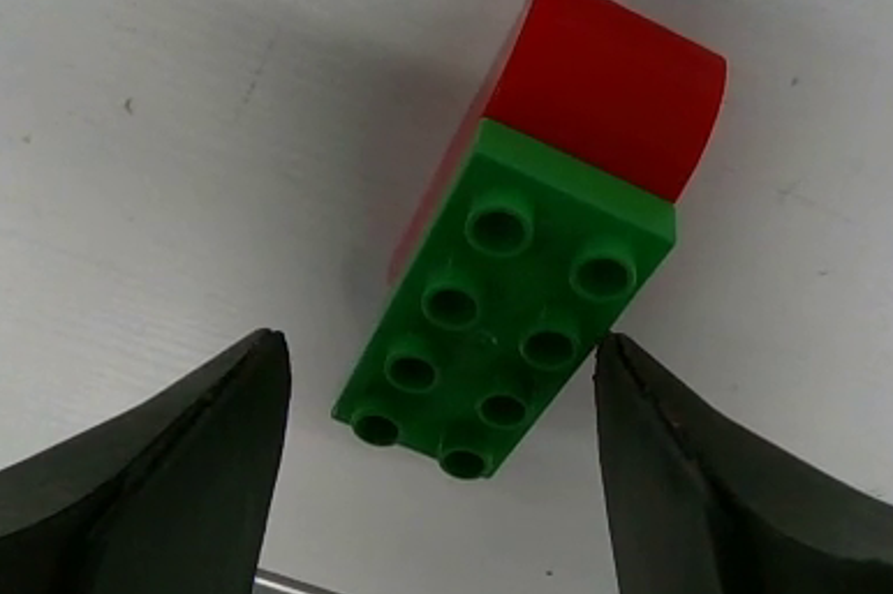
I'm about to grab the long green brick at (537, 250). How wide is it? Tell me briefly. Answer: That'd be about 3.0 centimetres.
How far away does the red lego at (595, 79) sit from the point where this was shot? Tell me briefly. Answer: Close to 12.8 centimetres.
